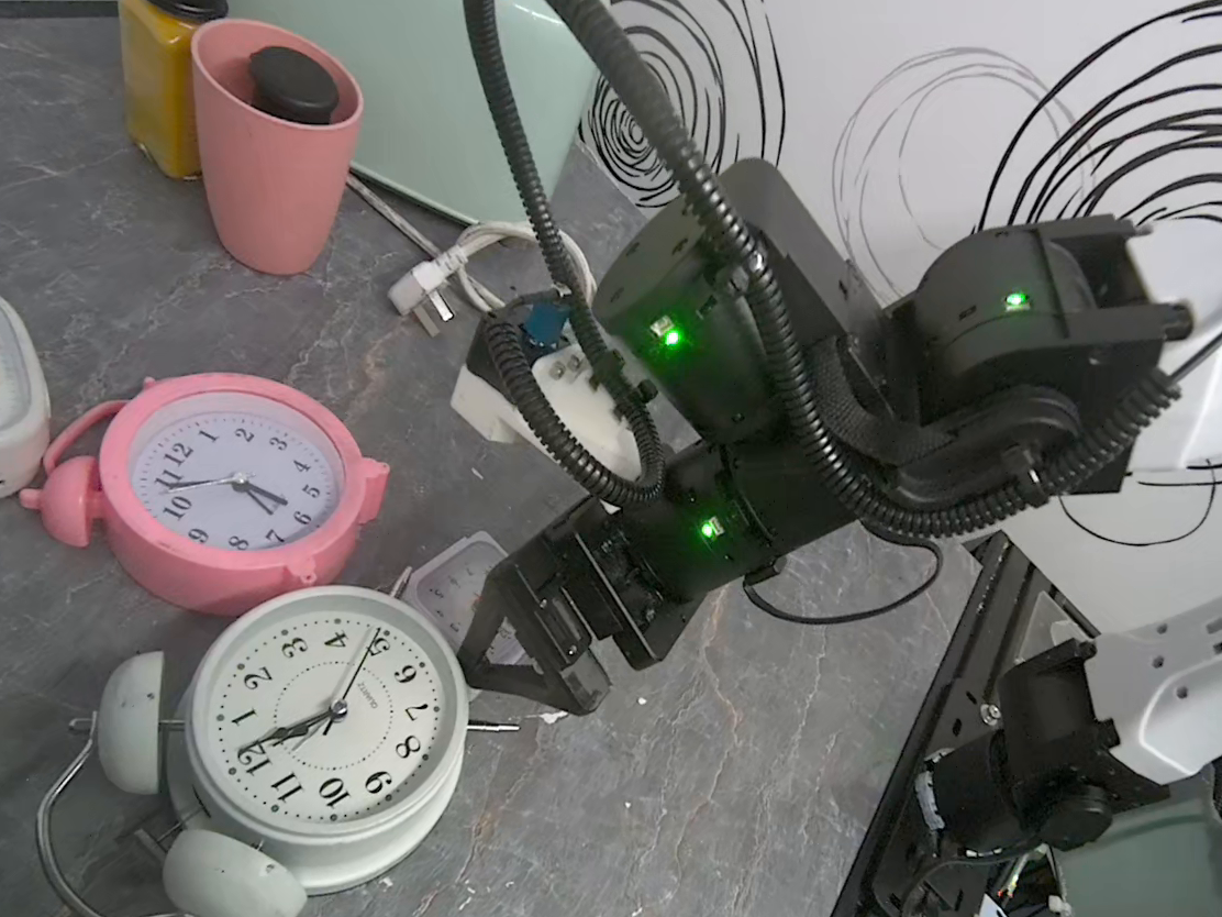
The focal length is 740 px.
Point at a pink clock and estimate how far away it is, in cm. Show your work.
Pixel: (231, 484)
Edges: (150, 590), (267, 381)
Size in the image = √((267 − 150)² + (590 − 381)²) = 240 px
Real size ≈ 10.7 cm
Distance = focal length × real size ÷ size in the image = 740 × 10.7 ÷ 240 = 33.0 cm
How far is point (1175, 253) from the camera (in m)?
0.22
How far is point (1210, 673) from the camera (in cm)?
34.3
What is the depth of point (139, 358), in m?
0.38
